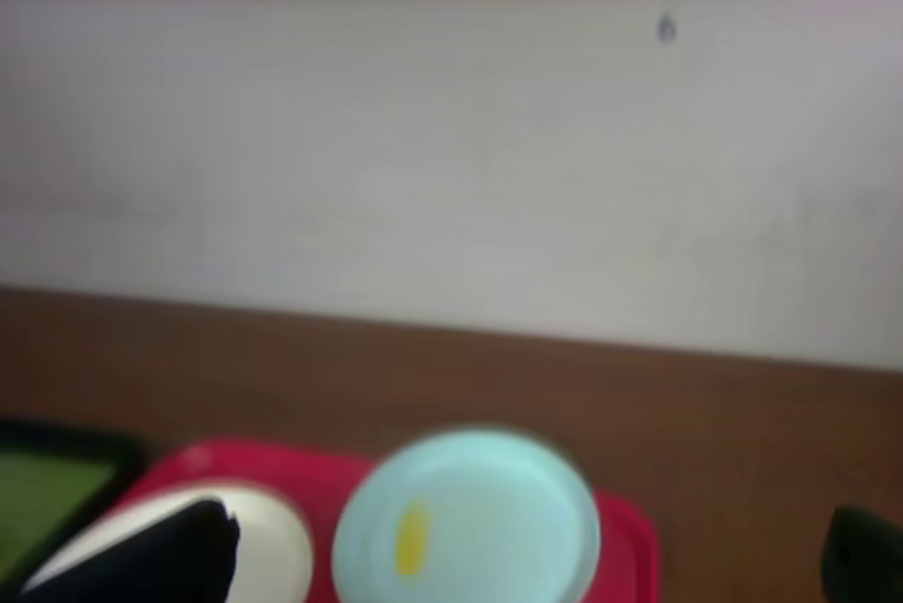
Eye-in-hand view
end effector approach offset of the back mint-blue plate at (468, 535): 27.3 cm
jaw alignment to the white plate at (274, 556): left 18.3 cm; down 27.8 cm
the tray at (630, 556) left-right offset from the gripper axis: right 7.5 cm
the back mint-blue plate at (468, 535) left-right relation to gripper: left
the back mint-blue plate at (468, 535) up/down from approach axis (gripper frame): down 27.3 cm
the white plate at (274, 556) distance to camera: 44.3 cm
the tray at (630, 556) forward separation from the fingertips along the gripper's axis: 26.2 cm
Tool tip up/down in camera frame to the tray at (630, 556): down
